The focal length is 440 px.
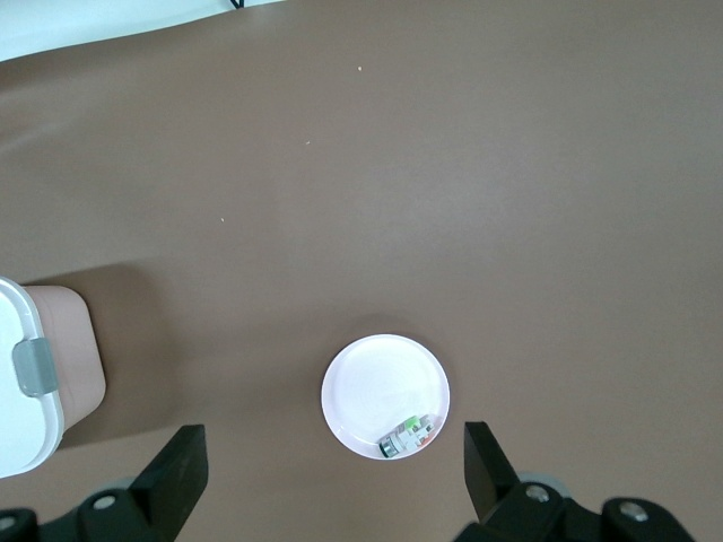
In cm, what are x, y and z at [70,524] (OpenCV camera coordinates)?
(-6.7, 5.8, 9.9)

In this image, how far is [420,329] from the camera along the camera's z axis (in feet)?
2.092

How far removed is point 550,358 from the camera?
0.634m

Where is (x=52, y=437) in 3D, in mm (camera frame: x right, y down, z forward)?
(-365, 193, 507)

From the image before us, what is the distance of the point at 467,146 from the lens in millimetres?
622

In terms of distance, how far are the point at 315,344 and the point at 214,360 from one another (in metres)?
0.154

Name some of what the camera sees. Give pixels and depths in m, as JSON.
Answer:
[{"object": "pink plate", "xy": [374, 383], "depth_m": 0.637}]

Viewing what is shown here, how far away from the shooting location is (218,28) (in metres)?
0.624

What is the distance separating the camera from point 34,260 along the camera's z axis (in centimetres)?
64.8

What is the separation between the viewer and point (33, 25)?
60.5 centimetres

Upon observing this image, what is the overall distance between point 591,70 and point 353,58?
0.337m

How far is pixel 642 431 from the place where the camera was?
2.085ft

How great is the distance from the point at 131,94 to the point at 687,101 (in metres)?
0.795

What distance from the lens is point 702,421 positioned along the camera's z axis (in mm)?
632

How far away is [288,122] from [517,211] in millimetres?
353
